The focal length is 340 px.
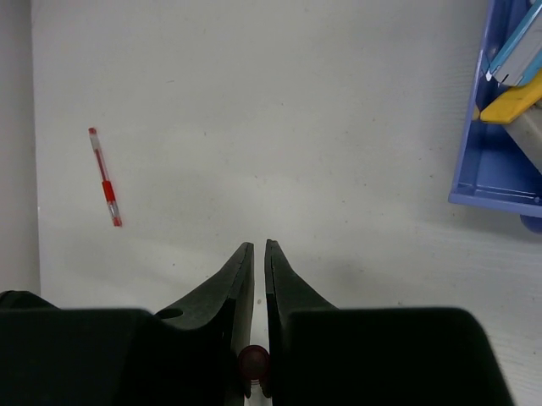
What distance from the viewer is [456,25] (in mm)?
201

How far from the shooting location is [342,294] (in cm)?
25.8

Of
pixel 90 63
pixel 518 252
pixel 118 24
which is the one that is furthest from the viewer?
pixel 90 63

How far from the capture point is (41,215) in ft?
1.99

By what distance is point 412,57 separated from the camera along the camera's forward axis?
0.22m

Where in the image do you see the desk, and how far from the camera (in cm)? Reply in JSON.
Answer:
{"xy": [297, 126], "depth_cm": 27.2}

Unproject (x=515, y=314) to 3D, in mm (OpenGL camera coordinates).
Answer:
(141, -63, -193)

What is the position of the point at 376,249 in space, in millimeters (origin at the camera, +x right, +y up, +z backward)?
(74, -32, -240)

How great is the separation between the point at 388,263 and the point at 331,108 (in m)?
0.12

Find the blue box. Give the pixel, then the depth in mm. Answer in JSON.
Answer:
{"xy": [484, 173], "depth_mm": 194}

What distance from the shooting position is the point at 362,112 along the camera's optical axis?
239 millimetres

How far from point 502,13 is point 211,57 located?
0.25 m

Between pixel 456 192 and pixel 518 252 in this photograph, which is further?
pixel 518 252

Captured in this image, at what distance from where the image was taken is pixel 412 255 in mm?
225

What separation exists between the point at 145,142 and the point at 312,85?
22.9 centimetres

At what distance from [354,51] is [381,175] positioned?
0.302ft

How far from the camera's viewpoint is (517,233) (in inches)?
7.47

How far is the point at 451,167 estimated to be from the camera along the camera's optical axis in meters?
0.21

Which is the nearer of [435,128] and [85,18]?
[435,128]

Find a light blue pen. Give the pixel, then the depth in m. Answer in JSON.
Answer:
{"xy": [517, 46], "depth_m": 0.142}
